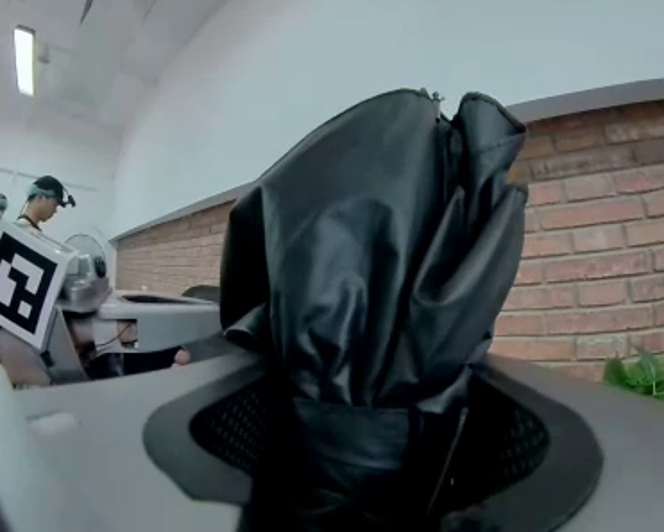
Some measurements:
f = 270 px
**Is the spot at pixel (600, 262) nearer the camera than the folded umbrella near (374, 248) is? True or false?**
false

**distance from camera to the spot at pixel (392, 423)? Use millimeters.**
I'd say 84 mm.

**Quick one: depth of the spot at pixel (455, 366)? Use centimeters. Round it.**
Depth: 8 cm.

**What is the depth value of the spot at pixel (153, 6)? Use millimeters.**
Somewhere near 1330 mm.

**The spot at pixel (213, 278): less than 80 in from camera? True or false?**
true

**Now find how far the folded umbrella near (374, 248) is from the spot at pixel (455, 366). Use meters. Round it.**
Close to 0.05 m.

